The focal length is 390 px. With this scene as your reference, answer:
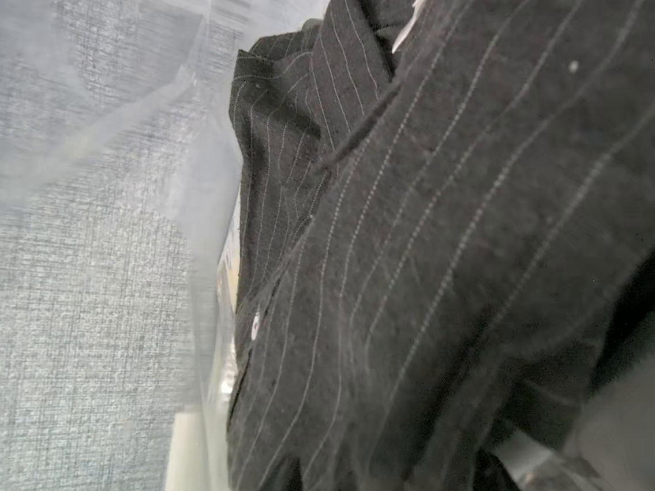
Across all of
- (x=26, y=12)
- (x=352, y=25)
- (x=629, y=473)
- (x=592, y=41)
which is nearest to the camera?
(x=592, y=41)

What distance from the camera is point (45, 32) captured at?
21.99 inches

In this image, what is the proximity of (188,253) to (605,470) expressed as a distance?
599 millimetres

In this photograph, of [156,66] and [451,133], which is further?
[156,66]

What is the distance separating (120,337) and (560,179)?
649mm

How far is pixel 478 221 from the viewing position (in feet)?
0.228

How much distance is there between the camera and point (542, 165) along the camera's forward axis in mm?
62

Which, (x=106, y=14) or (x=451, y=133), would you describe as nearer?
(x=451, y=133)

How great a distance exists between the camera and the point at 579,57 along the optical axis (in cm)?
6.1

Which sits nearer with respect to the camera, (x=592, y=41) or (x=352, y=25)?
(x=592, y=41)

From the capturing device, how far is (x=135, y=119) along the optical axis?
591 mm

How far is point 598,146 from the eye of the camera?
57mm

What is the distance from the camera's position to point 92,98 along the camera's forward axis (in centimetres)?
57.7

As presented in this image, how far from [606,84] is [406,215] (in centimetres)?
4.4

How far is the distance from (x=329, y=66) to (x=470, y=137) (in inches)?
5.62

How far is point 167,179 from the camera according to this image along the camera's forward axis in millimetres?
607

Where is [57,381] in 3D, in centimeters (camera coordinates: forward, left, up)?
(58.6, 36.0, -17.4)

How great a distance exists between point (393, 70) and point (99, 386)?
61.2cm

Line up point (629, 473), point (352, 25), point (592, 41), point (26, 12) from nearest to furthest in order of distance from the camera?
point (592, 41)
point (629, 473)
point (352, 25)
point (26, 12)

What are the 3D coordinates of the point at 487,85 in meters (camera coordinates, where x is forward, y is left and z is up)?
(0.074, -0.032, 0.030)

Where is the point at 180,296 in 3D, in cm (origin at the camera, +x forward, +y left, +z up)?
(62.2, 21.4, -7.2)

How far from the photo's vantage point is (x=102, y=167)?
1.919 ft

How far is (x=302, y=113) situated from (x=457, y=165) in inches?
6.79
